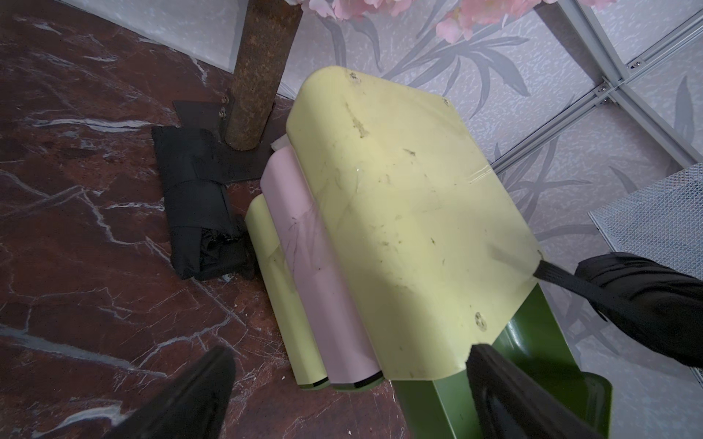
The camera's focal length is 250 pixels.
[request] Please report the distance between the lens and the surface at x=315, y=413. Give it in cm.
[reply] 27.3 cm.
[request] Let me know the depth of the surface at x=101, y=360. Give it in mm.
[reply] 209 mm.
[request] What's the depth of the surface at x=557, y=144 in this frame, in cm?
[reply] 71.5 cm.
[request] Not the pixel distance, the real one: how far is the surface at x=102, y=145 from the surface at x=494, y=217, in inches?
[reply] 16.6 in.
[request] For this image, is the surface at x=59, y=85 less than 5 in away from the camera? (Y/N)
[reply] N.
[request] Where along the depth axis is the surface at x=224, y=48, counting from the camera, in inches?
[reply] 17.8 in.
